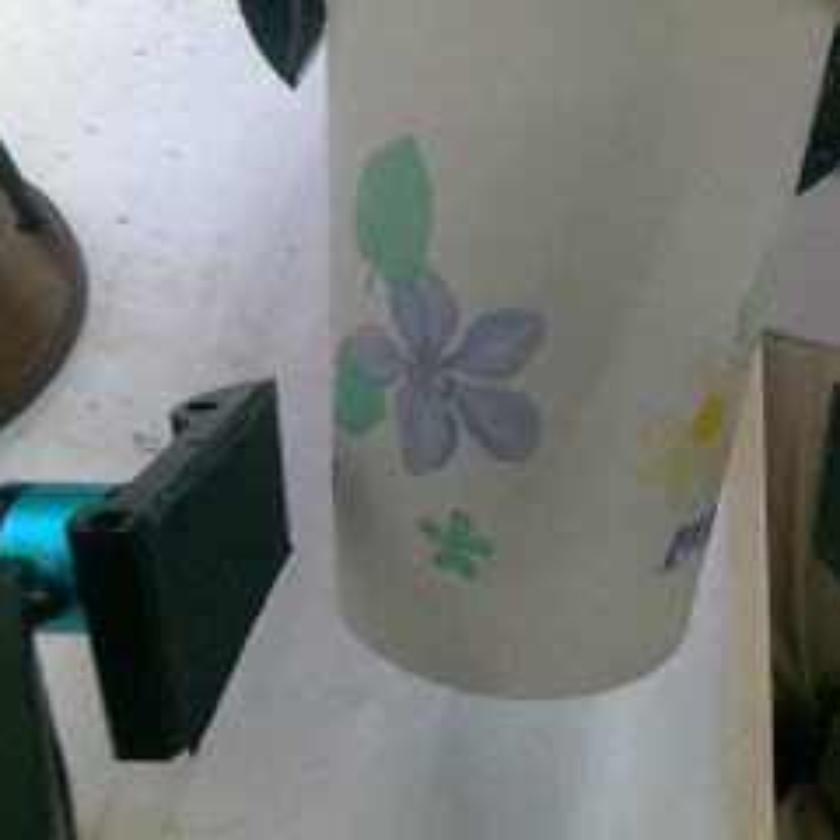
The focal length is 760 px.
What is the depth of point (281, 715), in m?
0.180
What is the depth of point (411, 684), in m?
0.186
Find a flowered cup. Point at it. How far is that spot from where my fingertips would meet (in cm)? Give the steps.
Where the fingertips would meet: pixel (548, 470), depth ≈ 11.4 cm
Flowered cup: pixel (568, 134), depth ≈ 7.5 cm
Forward = object depth - fingertip depth = 7.5 - 11.4 = -3.9 cm
Right of the fingertips ≈ -0.1 cm
Down from the fingertips ≈ -3.6 cm
Total distance = √(forward² + right² + down²) = √((-3.9)² + (-0.1)² + (-3.6)²) = 5.3 cm
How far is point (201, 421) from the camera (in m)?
0.092
